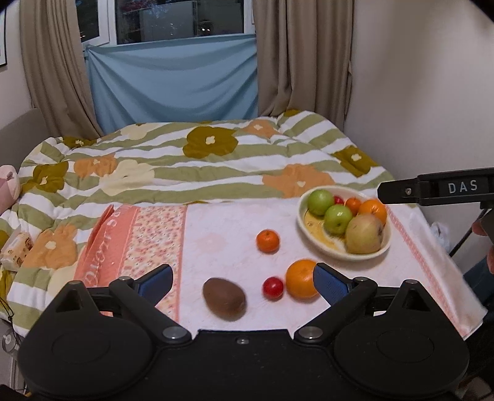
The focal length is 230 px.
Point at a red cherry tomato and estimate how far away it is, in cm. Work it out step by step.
Pixel: (273, 287)
Edge pixels: (272, 276), (272, 301)
Span in pixels = 301 − 276 = 25 px
Actual span ≈ 3.6 cm
Depth = focal length × actual span ÷ span in pixels = 230 × 3.6 ÷ 25 = 33.1 cm
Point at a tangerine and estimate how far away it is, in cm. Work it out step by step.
Pixel: (268, 240)
Edge pixels: (267, 229), (267, 254)
Span in pixels = 254 − 229 = 25 px
Actual span ≈ 4.1 cm
Depth = focal length × actual span ÷ span in pixels = 230 × 4.1 ÷ 25 = 37.7 cm
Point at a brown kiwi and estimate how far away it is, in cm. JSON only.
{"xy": [224, 298], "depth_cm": 28.4}
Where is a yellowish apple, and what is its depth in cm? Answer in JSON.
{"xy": [364, 234], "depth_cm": 32.7}
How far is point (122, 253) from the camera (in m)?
0.375
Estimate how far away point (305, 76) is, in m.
1.144
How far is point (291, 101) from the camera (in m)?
1.213
